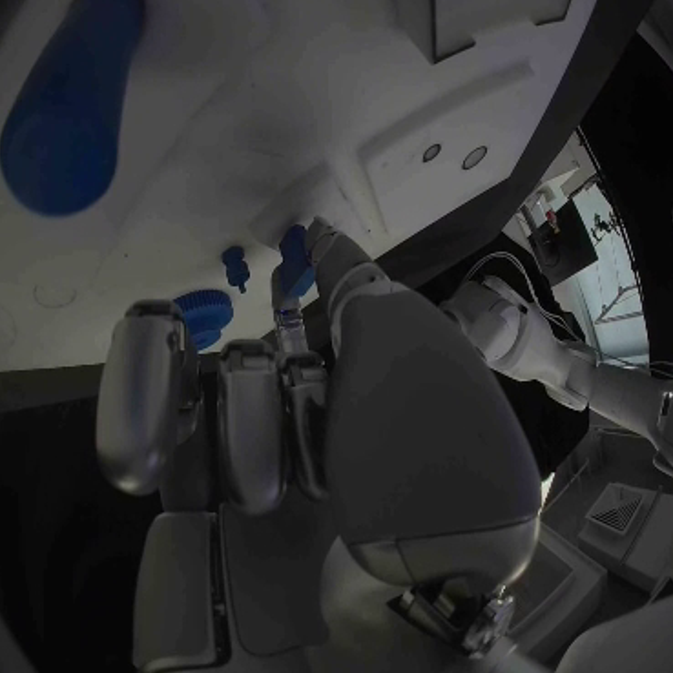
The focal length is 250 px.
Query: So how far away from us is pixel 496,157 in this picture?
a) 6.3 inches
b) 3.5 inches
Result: a) 6.3 inches
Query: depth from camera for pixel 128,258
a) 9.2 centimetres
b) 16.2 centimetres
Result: a) 9.2 centimetres
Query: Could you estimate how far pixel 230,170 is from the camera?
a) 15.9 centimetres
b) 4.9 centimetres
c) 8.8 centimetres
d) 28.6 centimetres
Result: c) 8.8 centimetres
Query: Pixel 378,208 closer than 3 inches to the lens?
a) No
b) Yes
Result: a) No
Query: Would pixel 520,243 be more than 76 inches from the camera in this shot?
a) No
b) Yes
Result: a) No
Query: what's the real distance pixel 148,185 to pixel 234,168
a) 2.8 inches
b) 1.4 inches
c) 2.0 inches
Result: b) 1.4 inches
